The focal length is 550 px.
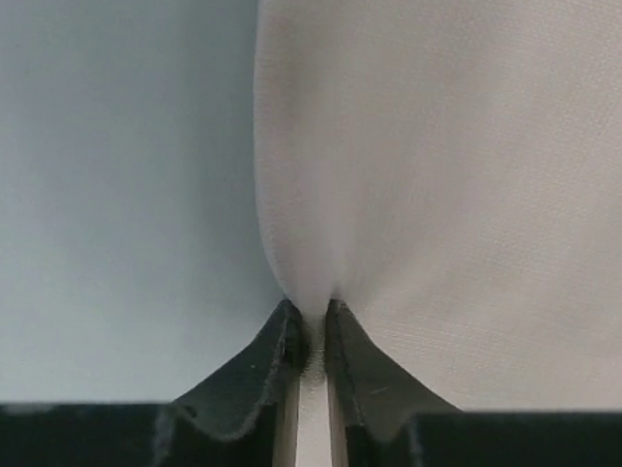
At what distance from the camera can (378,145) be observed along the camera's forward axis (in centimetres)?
13.2

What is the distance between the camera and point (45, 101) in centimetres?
13.1

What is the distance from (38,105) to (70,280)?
4.9 cm

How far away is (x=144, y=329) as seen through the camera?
16.0cm

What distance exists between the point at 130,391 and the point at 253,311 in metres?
0.050

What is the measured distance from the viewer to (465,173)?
0.136 m

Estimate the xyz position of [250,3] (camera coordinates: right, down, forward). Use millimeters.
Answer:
(-13, -51, 123)

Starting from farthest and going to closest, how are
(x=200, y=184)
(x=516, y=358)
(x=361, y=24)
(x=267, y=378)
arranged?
(x=516, y=358)
(x=200, y=184)
(x=361, y=24)
(x=267, y=378)

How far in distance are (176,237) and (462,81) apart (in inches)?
3.25

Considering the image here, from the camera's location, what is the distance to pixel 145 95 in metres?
0.131

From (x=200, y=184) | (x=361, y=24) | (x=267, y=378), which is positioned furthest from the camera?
(x=200, y=184)

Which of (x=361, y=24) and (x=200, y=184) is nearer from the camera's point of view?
(x=361, y=24)

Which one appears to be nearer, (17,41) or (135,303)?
(17,41)

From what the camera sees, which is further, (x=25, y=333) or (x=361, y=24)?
(x=25, y=333)

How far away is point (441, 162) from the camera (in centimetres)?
13.4

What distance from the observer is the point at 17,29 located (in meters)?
0.125

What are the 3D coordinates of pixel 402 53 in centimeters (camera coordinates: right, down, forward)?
(2.0, -4.0, 12.3)

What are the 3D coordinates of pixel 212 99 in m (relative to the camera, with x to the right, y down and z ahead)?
(-0.024, -0.032, 0.132)

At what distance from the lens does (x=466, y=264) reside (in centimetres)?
14.7

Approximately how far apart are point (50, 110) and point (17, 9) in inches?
0.90

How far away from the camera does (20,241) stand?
147mm

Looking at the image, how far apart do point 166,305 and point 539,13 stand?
0.395 ft

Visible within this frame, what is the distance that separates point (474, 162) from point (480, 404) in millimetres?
82
